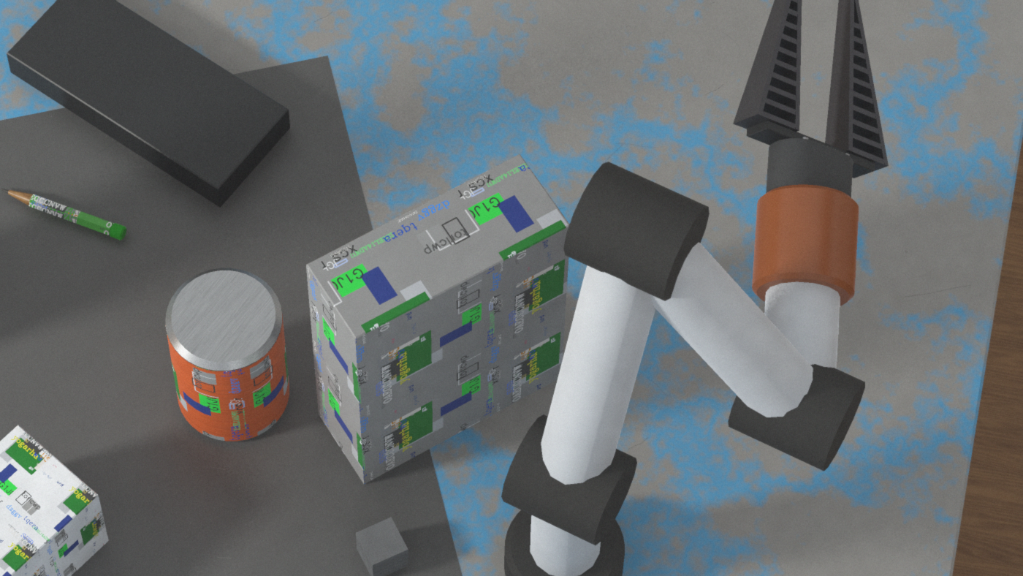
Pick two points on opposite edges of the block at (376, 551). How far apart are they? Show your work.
Real size ≈ 2.9 cm
Edge pixels: (362, 559), (402, 539)
Size in pixels = √((402 − 362)² + (559 − 539)²) = 45 px
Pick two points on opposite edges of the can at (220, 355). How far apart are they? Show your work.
Real size ≈ 7.3 cm
Edge pixels: (172, 363), (285, 346)
Size in pixels = √((285 − 172)² + (363 − 346)²) = 114 px
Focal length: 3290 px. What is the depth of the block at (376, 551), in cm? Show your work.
Distance = focal length × real size ÷ size in pixels = 3290 × 2.9 ÷ 45 = 212.0 cm
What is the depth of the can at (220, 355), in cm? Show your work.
Distance = focal length × real size ÷ size in pixels = 3290 × 7.3 ÷ 114 = 210.7 cm
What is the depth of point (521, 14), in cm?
232.4
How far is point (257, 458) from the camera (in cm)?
215.5
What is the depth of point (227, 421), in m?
2.13
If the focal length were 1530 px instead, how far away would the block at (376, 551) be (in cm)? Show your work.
Distance = focal length × real size ÷ size in pixels = 1530 × 2.9 ÷ 45 = 98.6 cm
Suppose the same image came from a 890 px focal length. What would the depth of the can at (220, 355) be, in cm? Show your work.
Distance = focal length × real size ÷ size in pixels = 890 × 7.3 ÷ 114 = 57.0 cm
